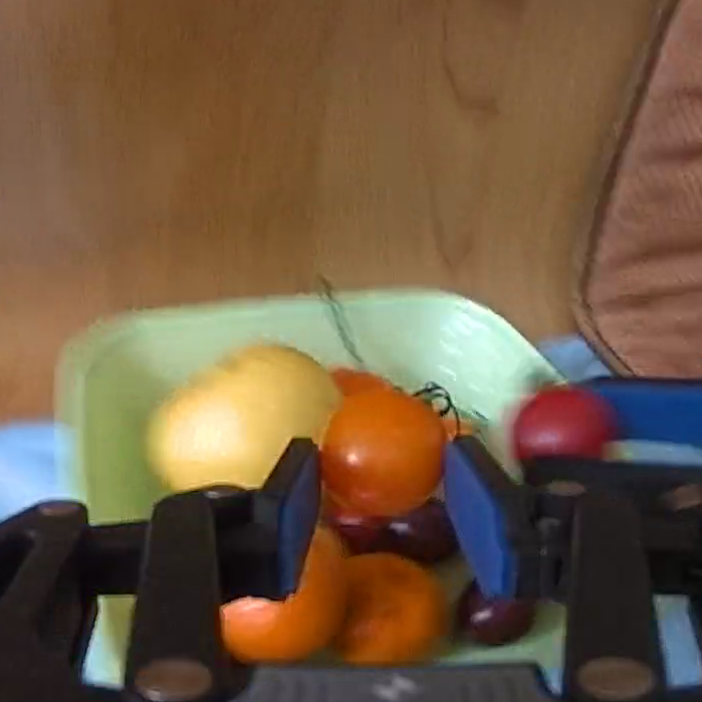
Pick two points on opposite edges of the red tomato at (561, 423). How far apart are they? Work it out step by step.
Real span ≈ 2.7 cm
Edge pixels: (511, 427), (614, 419)
Apparent span = √((614 - 511)² + (427 - 419)²) = 103 px
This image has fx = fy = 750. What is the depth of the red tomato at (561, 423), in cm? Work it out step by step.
Distance from the camera = focal length · real span / apparent span = 750 · 2.7 / 103 = 19.7 cm
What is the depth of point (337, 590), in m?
0.184
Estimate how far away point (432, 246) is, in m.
0.383
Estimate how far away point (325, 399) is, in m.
0.240
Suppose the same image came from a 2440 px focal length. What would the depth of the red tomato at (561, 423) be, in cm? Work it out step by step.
Distance from the camera = focal length · real span / apparent span = 2440 · 2.7 / 103 = 64.0 cm
